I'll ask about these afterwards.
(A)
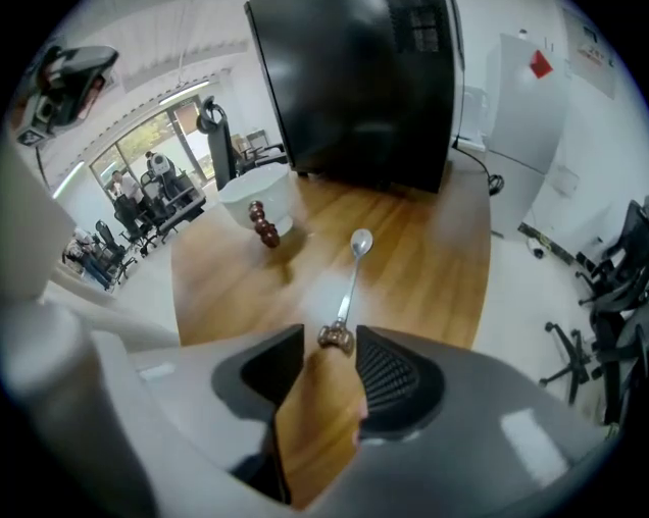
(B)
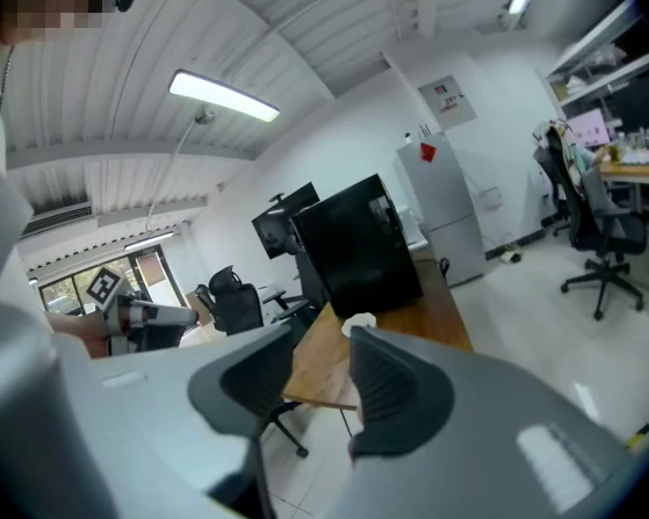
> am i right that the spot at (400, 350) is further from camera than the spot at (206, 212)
Nope
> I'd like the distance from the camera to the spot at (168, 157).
Around 147.2 cm
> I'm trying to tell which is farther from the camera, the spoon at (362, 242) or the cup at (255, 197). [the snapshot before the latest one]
The spoon
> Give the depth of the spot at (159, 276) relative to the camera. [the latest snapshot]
Around 358.7 cm
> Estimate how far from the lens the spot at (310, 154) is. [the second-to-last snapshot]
Around 30.4 cm
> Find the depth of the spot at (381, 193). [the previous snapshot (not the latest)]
Around 25.3 cm
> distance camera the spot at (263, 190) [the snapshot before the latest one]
Around 15.5 cm
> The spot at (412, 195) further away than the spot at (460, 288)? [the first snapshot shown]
Yep
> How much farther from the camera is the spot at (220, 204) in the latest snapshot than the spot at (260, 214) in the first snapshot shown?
312.9 cm
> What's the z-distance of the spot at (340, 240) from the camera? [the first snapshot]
Around 19.5 cm
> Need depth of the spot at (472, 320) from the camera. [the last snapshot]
Around 116.1 cm
